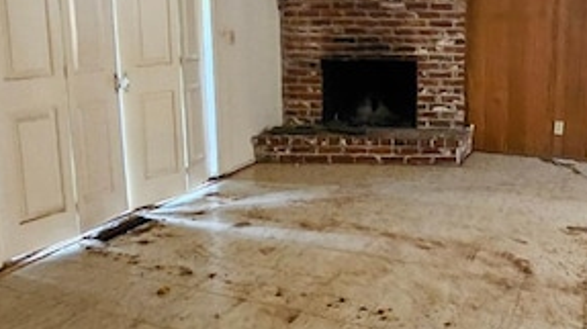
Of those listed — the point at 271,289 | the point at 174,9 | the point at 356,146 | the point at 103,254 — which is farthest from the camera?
the point at 356,146

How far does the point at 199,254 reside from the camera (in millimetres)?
3305

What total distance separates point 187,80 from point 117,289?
5.79 ft

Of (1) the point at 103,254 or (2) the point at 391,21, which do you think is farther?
(2) the point at 391,21

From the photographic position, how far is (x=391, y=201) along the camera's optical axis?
12.6 ft

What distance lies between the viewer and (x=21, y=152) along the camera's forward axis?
3302mm

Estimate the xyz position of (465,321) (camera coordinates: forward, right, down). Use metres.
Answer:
(2.37, 0.76, 0.68)

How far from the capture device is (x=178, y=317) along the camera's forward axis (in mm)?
2688

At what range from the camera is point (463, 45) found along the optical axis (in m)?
4.64

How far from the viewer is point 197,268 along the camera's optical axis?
10.3ft

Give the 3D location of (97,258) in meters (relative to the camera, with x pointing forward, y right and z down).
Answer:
(3.37, -1.00, 0.47)

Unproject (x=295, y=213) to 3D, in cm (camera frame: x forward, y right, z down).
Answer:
(377, 5, 31)

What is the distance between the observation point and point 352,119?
5.22 metres

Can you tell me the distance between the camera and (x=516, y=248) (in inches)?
118

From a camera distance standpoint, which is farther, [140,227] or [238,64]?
[238,64]

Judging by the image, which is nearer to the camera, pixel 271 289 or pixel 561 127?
pixel 271 289

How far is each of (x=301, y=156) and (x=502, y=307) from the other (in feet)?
8.95

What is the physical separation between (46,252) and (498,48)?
12.0 feet

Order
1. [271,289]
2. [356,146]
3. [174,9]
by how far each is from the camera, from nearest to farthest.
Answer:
[271,289], [174,9], [356,146]

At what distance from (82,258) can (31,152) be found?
635 millimetres

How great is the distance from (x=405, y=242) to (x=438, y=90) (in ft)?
6.82

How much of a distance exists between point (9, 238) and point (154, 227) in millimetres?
735

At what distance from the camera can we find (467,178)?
4211 mm
